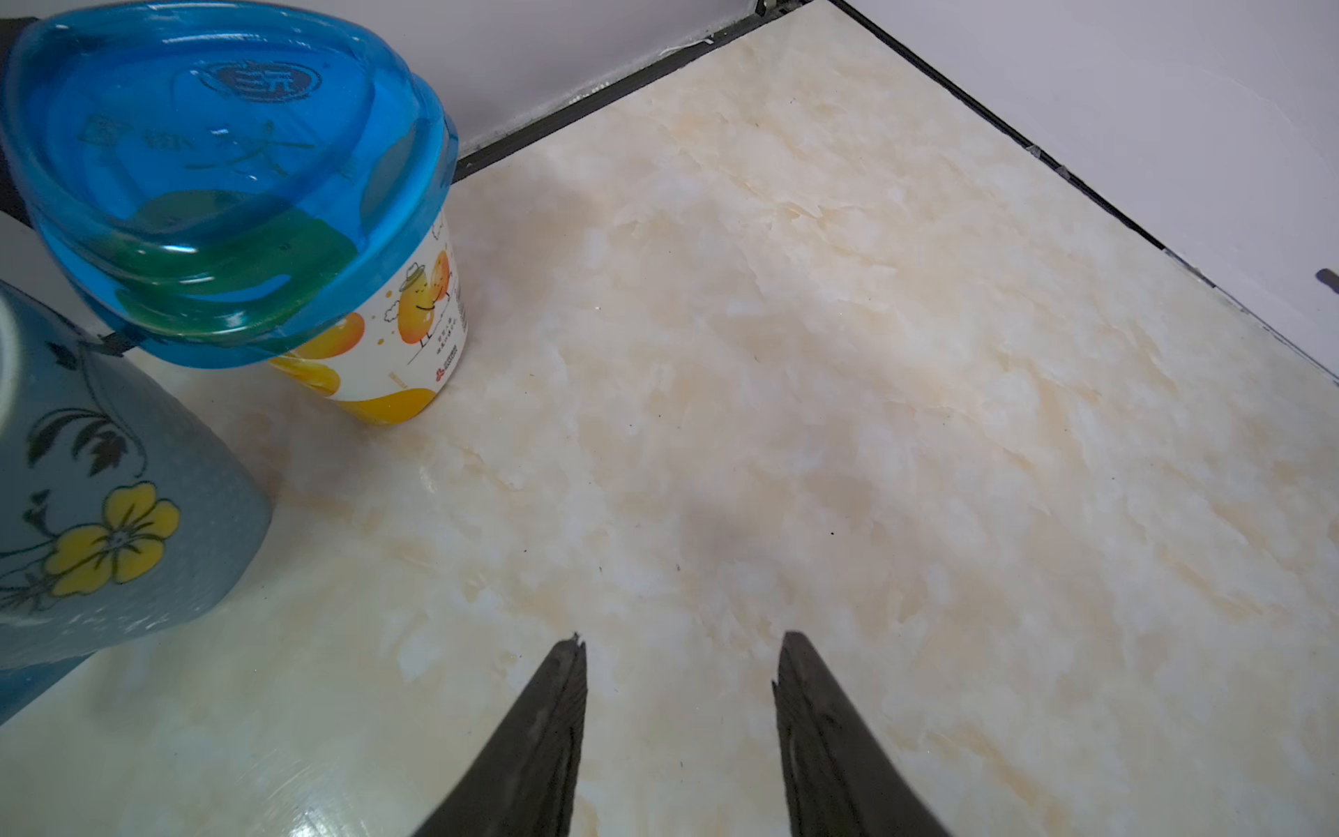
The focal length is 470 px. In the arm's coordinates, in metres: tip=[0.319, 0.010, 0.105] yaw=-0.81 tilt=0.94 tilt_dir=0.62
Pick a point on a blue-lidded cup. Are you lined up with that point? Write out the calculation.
Blue-lidded cup: pixel (216, 167)
Where the gripper would land, going straight down: (628, 659)
Gap right in the picture ≈ -0.108 m
Gap up in the picture ≈ 0.096 m
Picture right, in the arm's axes = (cos(yaw), sin(yaw)) = (cos(-0.81), sin(-0.81)) = (0.689, -0.724)
Picture up, in the arm's axes = (-sin(yaw), cos(yaw)) = (0.724, 0.689)
Move = gap right × picture right + gap up × picture up = -0.108 × (0.689, -0.724) + 0.096 × (0.724, 0.689) = (-0.005, 0.144) m
New position = tip + move = (0.319, 0.010) + (-0.005, 0.144) = (0.314, 0.154) m
Distance to move = √((-0.005)² + 0.144²) = 0.144 m
Lined up (within 0.02 m)? 0.144 ≥ 0.02, so no
